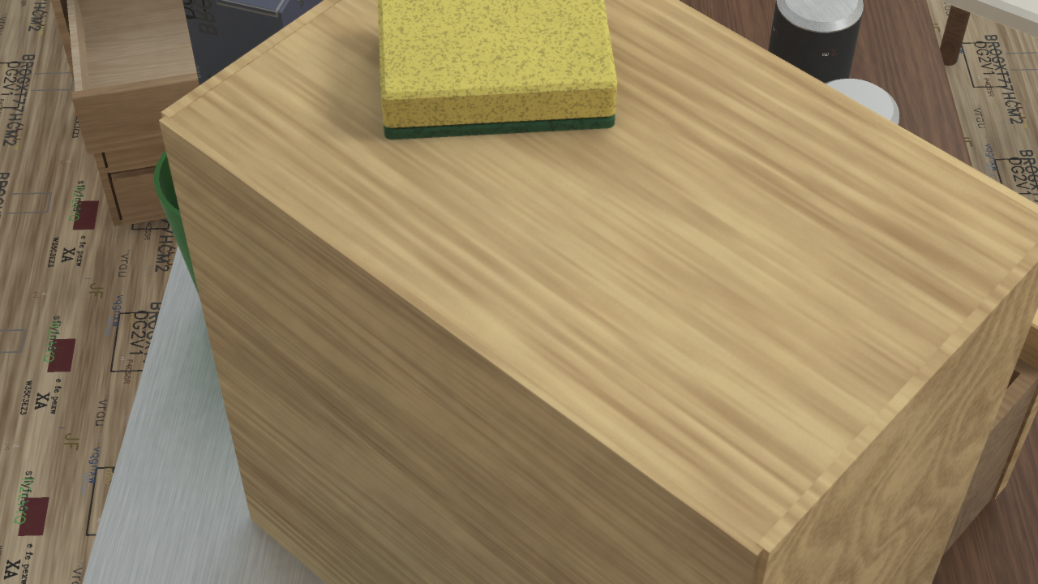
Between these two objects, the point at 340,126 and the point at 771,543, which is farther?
the point at 340,126

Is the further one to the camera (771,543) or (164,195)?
(164,195)

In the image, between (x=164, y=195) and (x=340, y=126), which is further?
(x=164, y=195)

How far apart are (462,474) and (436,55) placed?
0.571ft

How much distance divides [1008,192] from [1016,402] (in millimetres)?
193

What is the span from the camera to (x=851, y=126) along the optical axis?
705 millimetres

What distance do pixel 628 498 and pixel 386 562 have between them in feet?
0.83

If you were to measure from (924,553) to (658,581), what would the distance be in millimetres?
231

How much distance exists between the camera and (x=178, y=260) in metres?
1.07

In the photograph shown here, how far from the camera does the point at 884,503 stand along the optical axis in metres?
0.68

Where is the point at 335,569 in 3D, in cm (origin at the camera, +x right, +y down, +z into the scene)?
(-9.8, 14.8, 90.1)

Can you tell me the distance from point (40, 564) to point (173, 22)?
644mm

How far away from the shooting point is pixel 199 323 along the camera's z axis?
1041 mm

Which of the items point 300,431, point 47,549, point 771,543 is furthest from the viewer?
point 47,549

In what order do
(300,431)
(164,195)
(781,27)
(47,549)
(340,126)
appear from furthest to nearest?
(47,549)
(781,27)
(164,195)
(300,431)
(340,126)

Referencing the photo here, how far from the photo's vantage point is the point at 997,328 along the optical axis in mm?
666

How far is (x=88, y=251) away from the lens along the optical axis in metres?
2.17

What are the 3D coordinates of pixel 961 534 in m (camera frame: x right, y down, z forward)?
(0.248, 0.136, 0.947)

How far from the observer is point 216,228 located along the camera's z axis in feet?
2.40

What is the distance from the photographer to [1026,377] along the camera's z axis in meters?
0.86

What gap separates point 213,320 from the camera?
2.637ft

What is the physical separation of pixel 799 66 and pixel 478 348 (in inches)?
18.90

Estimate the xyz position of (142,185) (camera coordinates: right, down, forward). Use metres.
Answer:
(-0.476, -0.135, 2.138)
